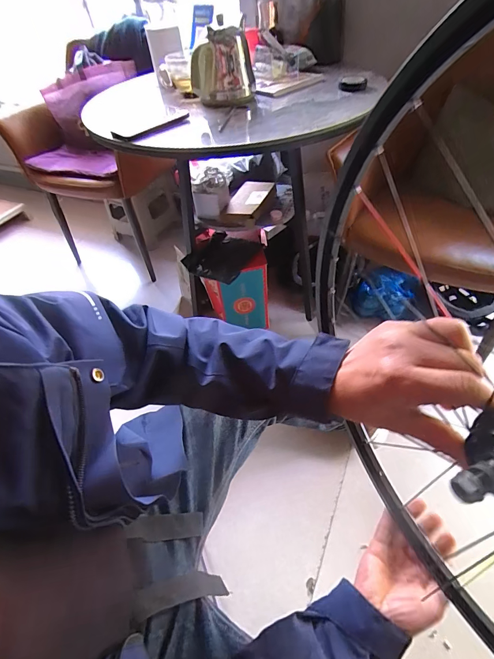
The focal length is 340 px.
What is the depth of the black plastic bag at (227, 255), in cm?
108.5
